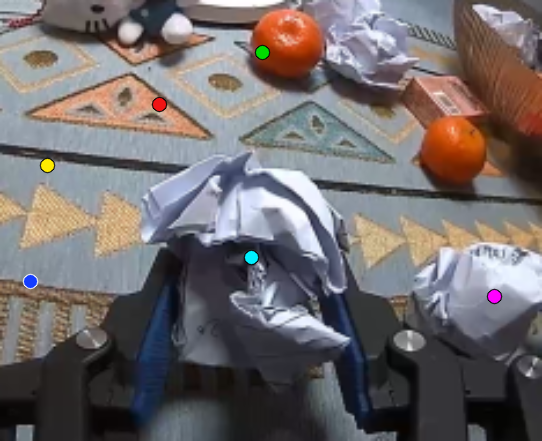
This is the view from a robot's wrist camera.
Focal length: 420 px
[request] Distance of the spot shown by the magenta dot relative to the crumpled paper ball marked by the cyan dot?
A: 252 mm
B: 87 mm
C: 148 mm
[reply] B
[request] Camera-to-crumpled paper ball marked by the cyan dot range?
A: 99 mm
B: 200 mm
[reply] A
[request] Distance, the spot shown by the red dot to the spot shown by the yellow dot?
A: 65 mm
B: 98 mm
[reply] A
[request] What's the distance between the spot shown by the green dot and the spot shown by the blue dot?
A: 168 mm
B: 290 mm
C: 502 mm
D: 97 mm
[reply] A
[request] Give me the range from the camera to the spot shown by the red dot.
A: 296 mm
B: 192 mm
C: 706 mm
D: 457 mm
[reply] B
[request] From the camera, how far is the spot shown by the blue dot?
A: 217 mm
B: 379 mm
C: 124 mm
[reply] C
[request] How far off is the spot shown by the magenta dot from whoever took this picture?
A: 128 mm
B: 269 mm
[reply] A
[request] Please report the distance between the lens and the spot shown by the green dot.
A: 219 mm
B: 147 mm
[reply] A
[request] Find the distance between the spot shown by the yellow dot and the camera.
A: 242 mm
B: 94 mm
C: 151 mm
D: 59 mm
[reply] C
